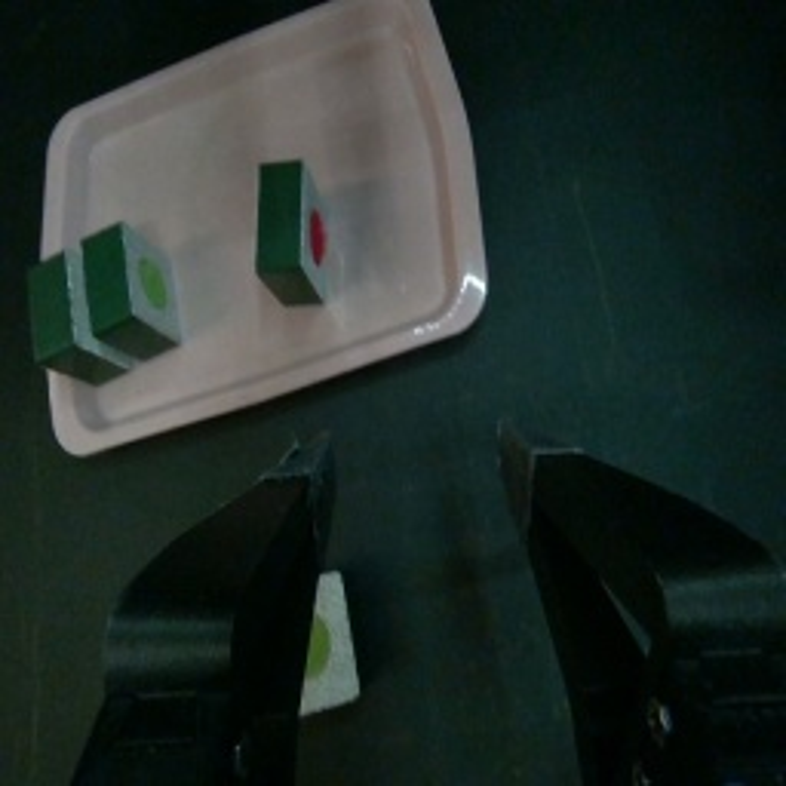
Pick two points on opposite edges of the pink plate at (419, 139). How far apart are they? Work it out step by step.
Physical size ≈ 22.5 cm
Edge pixels: (33, 289), (470, 143)
Apparent size = √((470 − 33)² + (289 − 143)²) = 461 px
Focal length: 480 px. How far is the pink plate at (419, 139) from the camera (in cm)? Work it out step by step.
Distance = focal length × physical size / apparent size = 480 × 22.5 / 461 = 23.4 cm
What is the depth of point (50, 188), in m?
0.28
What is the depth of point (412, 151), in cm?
25.2
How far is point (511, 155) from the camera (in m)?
0.24
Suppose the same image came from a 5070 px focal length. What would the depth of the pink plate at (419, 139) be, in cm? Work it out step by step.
Distance = focal length × physical size / apparent size = 5070 × 22.5 / 461 = 247.5 cm
